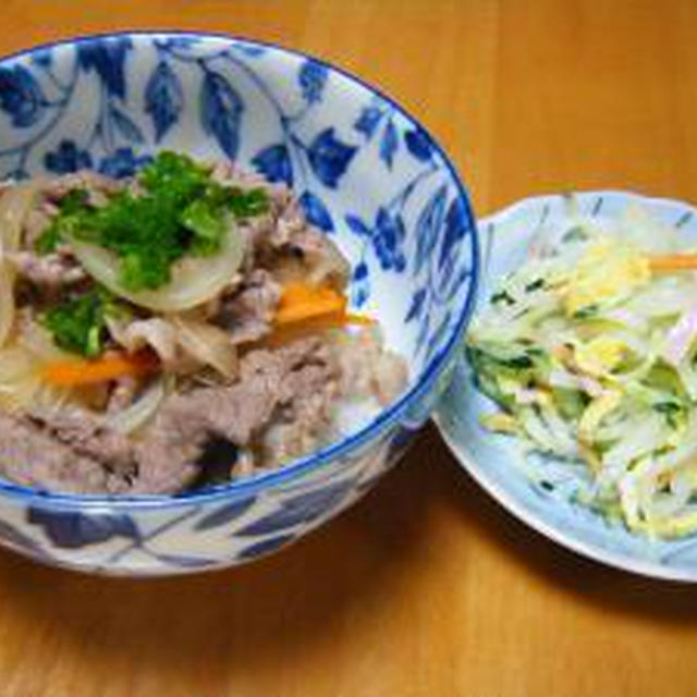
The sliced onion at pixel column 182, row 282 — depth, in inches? 17.0 inches
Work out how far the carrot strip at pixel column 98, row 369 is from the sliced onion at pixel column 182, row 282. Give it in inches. 1.2 inches
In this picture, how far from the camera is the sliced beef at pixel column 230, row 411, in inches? 16.5 inches
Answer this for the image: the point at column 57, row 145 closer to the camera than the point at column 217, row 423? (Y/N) N
